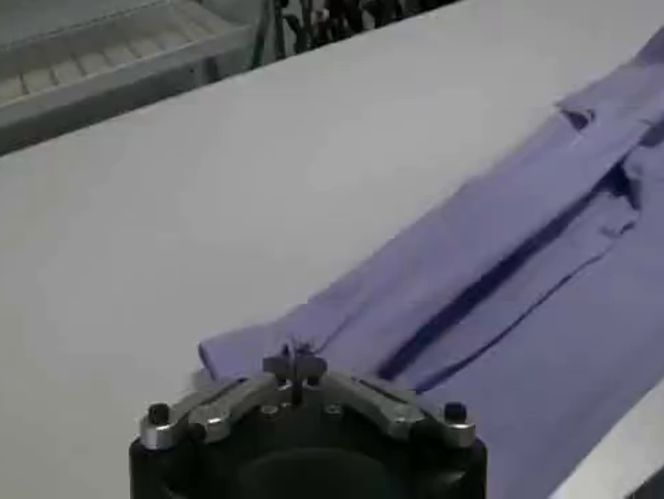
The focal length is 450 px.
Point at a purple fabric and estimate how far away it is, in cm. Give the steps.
Position in the image: (518, 309)
Endpoints: (451, 198), (607, 427)
Apparent span = √((607 − 451)² + (427 − 198)²) = 277 px
Physical span ≈ 18.5 cm
Distance = focal length × physical span ÷ apparent span = 450 × 18.5 ÷ 277 = 30.1 cm
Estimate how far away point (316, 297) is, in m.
0.297
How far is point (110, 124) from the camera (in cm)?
57.6
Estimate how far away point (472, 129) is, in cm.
45.7
